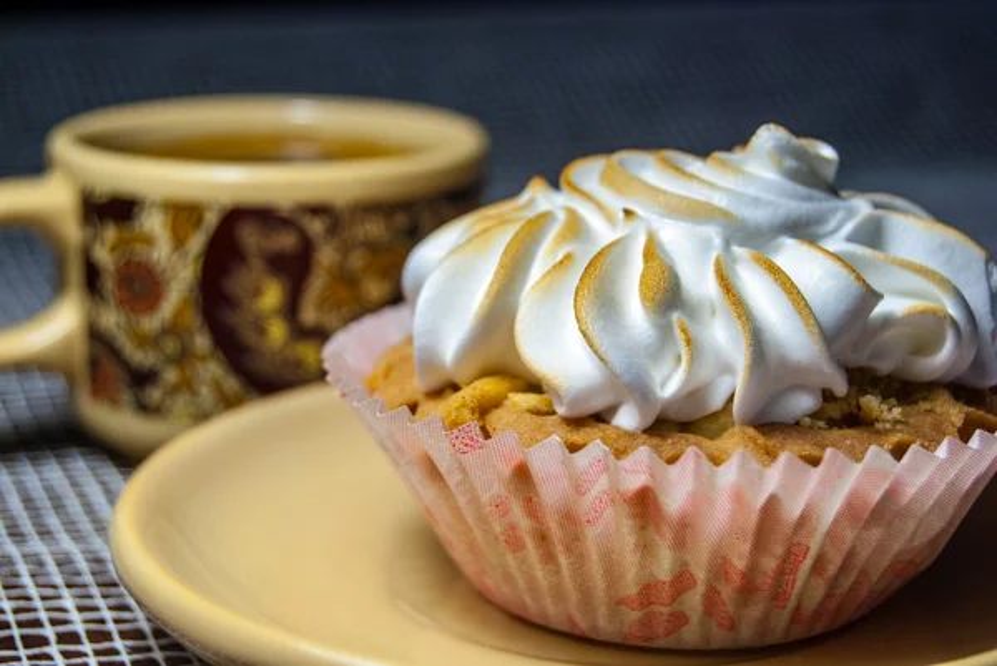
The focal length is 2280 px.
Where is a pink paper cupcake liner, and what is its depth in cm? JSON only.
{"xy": [668, 520], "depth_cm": 29.1}
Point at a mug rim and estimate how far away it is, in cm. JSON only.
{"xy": [270, 181], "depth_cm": 36.8}
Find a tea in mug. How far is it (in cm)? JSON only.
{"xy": [256, 146], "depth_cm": 41.2}
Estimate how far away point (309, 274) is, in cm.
37.2
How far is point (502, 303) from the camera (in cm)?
30.5
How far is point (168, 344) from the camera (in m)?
0.375
